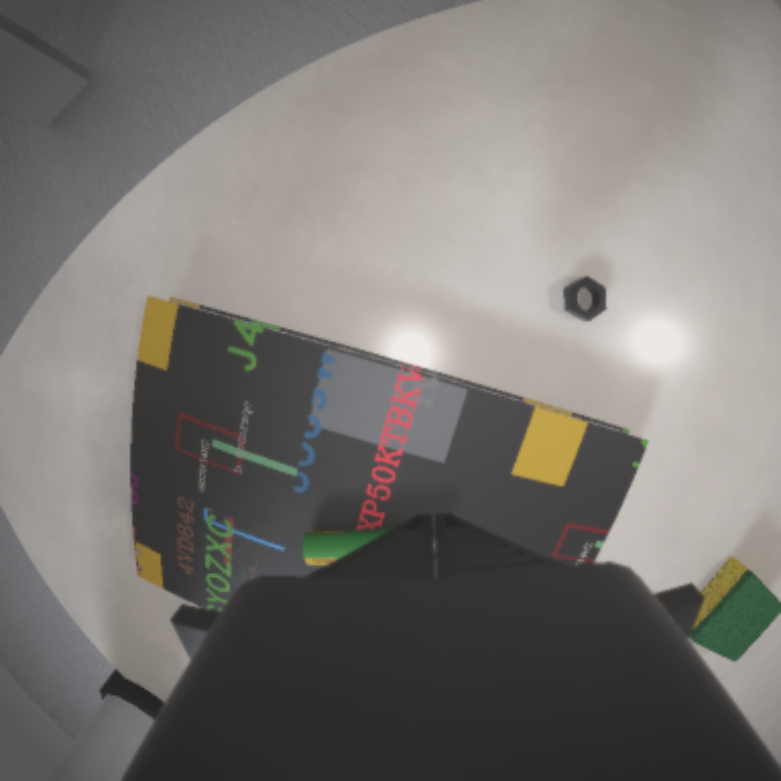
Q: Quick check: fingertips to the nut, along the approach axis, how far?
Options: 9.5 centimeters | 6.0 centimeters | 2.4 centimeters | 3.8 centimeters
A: 6.0 centimeters
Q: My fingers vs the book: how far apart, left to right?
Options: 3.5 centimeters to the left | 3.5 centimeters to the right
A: 3.5 centimeters to the left
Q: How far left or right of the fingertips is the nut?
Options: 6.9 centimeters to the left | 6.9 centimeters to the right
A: 6.9 centimeters to the right
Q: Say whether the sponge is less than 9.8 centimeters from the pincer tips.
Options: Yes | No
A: No
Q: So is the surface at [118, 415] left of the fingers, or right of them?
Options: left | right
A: left
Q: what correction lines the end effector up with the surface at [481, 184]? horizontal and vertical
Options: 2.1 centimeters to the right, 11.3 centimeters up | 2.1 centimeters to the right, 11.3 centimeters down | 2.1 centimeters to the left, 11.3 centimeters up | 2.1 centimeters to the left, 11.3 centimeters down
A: 2.1 centimeters to the right, 11.3 centimeters up
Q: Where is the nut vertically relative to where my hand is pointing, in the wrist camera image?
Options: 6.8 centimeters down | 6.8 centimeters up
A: 6.8 centimeters up
